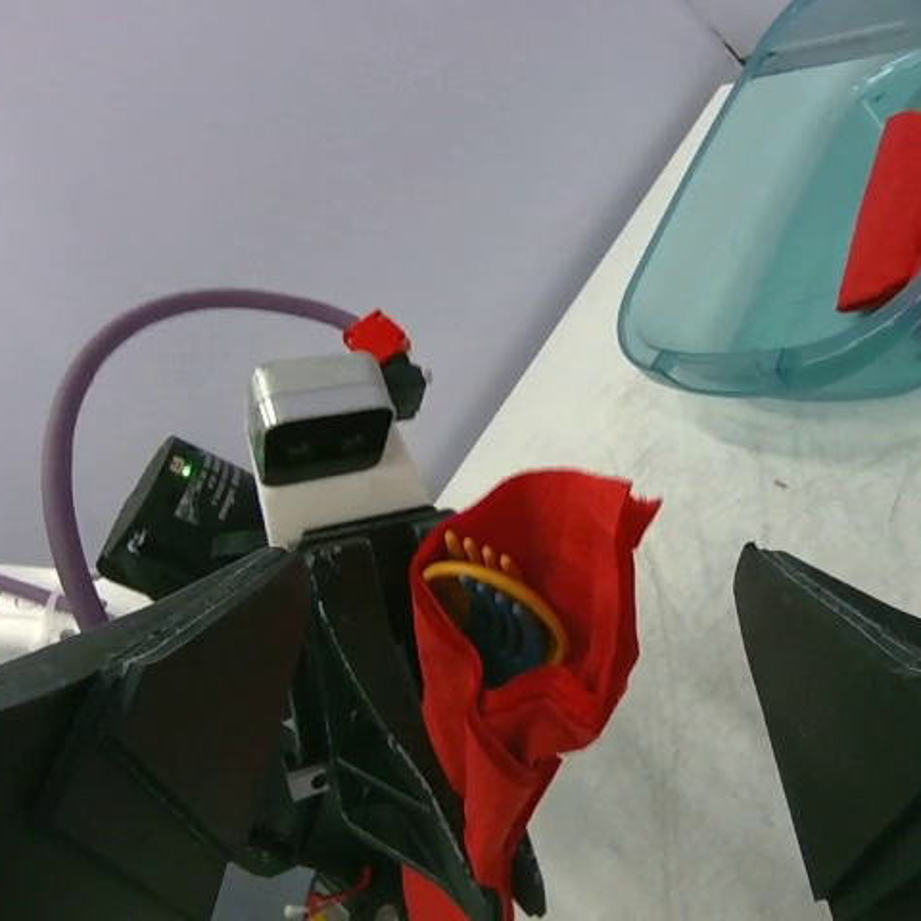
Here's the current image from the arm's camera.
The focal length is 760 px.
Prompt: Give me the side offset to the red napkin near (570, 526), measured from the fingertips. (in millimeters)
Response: 14 millimeters to the right or so.

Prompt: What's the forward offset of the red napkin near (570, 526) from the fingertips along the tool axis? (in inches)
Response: 0.8 inches more.

